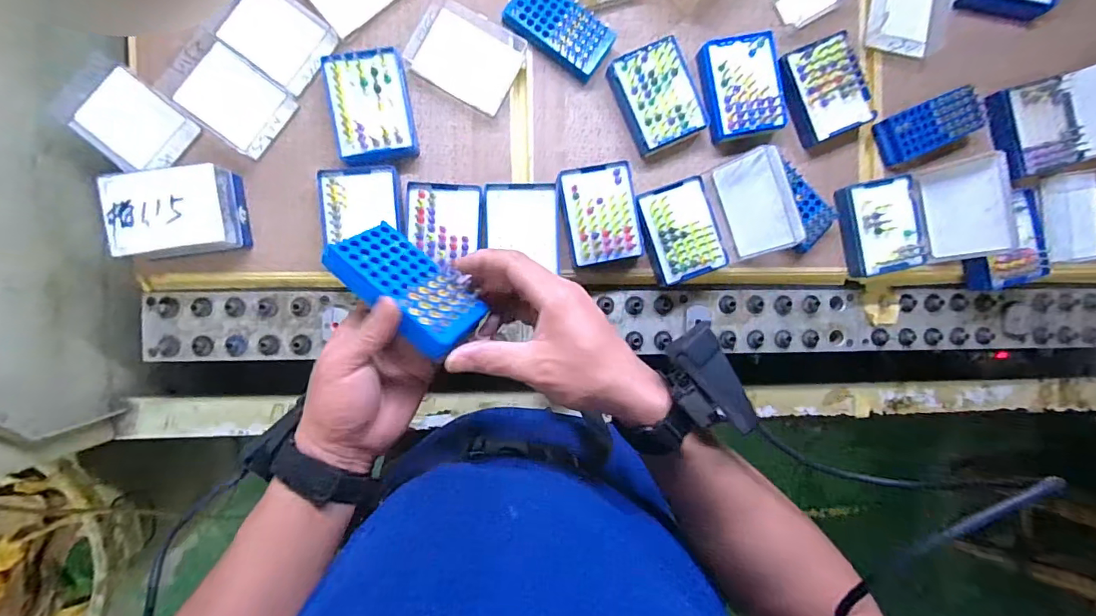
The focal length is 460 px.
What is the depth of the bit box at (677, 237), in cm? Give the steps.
Endpoints: (665, 185), (695, 277)
Actual size: about 10.8 cm
Size in the image = sqrt((695 - 665)^2 + (277 - 185)^2) = 97 px
Depth = focal length * actual size / size in the image = 460 * 10.8 / 97 = 51.2 cm
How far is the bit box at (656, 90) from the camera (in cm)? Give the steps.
Endpoints: (637, 48), (677, 144)
Actual size: about 11.4 cm
Size in the image = sqrt((677 - 637)^2 + (144 - 48)^2) = 104 px
Depth = focal length * actual size / size in the image = 460 * 11.4 / 104 = 50.4 cm
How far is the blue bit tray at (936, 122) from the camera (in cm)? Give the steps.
Endpoints: (877, 150), (982, 106)
Actual size: about 13.4 cm
Size in the image = sqrt((982 - 877)^2 + (150 - 106)^2) = 114 px
Depth = focal length * actual size / size in the image = 460 * 13.4 / 114 = 54.1 cm
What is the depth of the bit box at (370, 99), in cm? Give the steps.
Endpoints: (359, 50), (380, 164)
Actual size: about 12.1 cm
Size in the image = sqrt((380 - 359)^2 + (164 - 50)^2) = 116 px
Depth = focal length * actual size / size in the image = 460 * 12.1 / 116 = 48.0 cm
